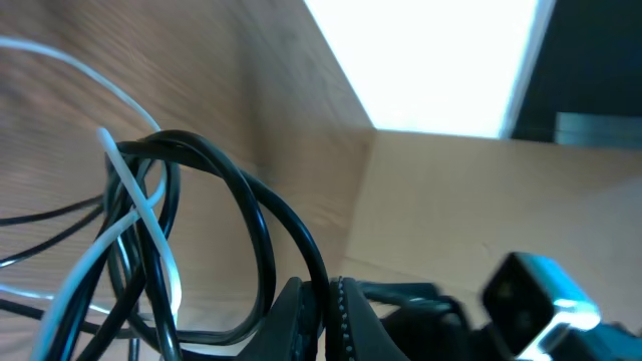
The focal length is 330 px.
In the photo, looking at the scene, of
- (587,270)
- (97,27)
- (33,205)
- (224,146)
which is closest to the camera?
(33,205)

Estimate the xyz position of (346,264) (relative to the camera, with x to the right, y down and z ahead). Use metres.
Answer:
(0.070, 0.248, 0.973)

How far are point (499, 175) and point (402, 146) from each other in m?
0.28

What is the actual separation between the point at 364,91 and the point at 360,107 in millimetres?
71

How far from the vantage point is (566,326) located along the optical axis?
0.462 feet

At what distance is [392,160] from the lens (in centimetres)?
100.4

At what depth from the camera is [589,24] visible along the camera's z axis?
53.6 centimetres

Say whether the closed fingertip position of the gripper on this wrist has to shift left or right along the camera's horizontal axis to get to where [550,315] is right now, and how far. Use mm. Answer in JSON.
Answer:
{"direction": "right", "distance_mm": 101}

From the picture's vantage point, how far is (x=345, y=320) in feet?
0.23

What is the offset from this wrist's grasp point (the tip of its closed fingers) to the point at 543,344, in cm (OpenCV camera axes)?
(10.2, 4.1, 5.3)

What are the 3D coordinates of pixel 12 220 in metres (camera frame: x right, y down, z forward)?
(-0.243, 0.031, 0.253)

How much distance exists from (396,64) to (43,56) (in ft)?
2.00

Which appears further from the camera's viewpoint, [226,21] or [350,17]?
[350,17]

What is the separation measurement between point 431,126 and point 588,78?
371 millimetres

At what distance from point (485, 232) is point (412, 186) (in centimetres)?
22.8

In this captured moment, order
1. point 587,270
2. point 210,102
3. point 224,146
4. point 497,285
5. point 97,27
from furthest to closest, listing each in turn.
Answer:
point 587,270, point 224,146, point 210,102, point 97,27, point 497,285

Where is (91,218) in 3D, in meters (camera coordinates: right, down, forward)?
(-0.220, 0.035, 0.306)

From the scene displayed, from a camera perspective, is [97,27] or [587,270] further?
[587,270]

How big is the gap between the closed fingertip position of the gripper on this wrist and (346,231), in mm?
889

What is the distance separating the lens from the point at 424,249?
89.9 centimetres

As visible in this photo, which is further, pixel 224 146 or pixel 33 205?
pixel 224 146

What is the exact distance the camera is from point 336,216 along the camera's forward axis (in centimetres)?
87.6

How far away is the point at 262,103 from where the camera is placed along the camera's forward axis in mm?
511

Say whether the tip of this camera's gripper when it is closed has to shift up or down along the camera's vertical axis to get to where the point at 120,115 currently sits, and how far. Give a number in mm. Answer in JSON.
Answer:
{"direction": "up", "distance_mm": 97}

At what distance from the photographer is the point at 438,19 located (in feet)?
1.84

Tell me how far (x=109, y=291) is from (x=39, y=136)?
0.546 ft

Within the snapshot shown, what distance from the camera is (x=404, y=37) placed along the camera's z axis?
62.0 centimetres
